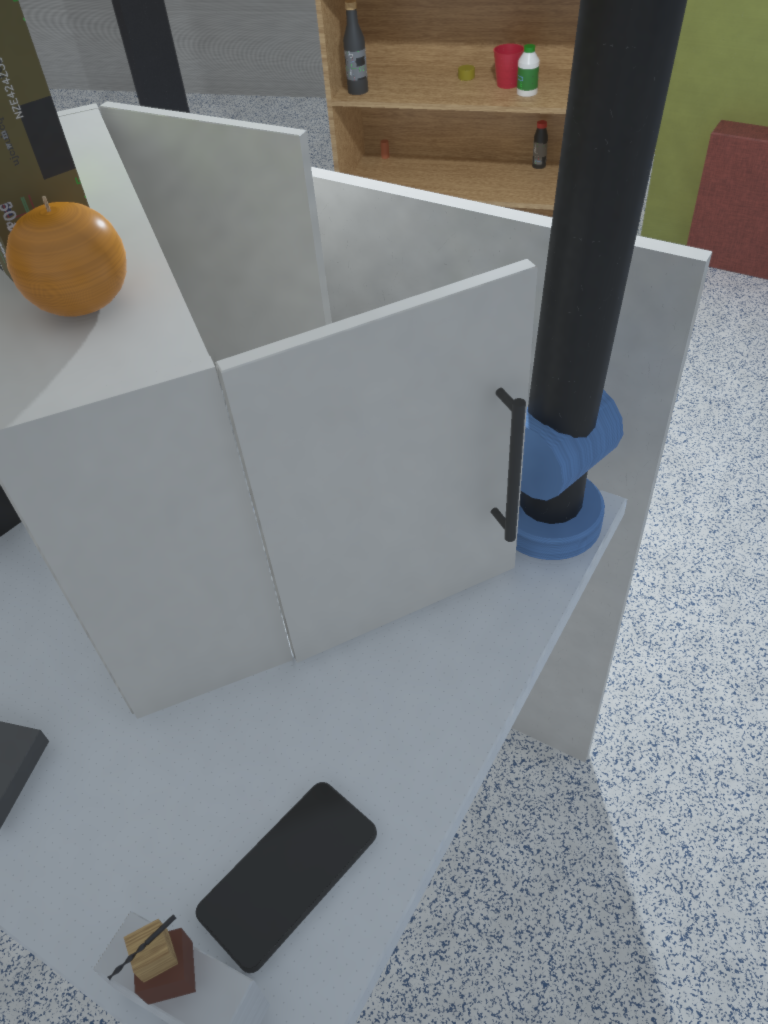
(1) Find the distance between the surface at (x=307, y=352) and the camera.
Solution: 58.5 centimeters
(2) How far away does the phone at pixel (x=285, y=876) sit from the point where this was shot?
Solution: 68.3 centimeters
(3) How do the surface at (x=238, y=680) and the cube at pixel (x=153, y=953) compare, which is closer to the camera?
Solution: The cube at pixel (x=153, y=953)
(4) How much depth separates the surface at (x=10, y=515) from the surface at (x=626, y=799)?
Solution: 55.1 centimeters
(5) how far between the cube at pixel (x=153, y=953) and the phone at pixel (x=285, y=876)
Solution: 15.9 centimeters
